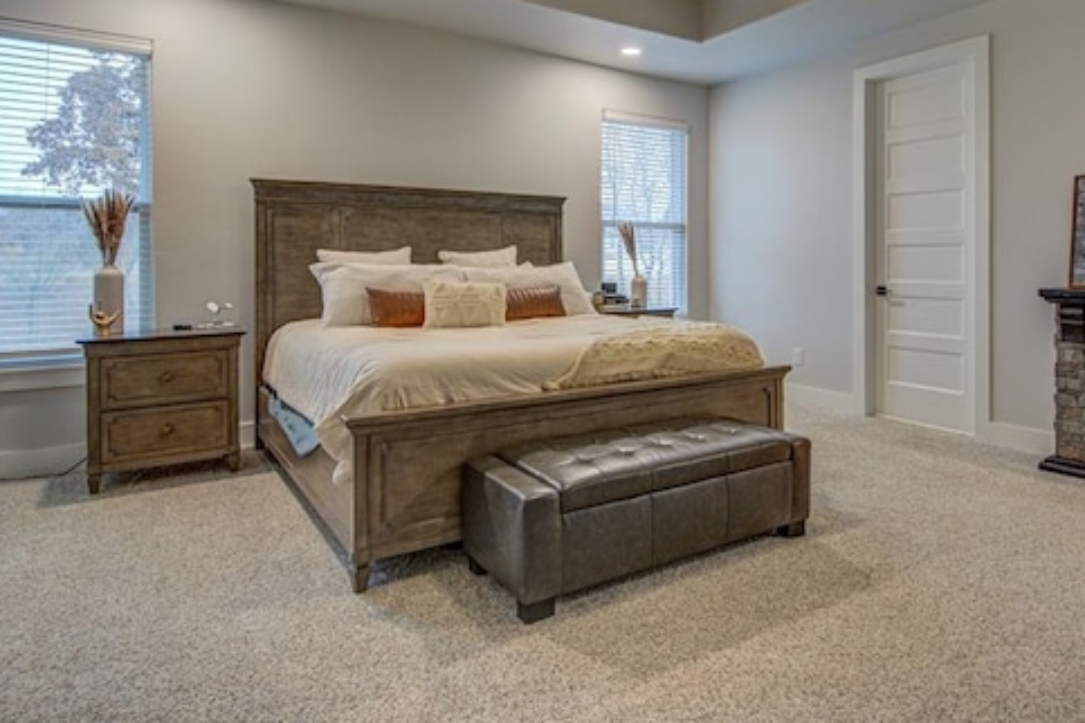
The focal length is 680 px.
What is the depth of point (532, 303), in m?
4.266
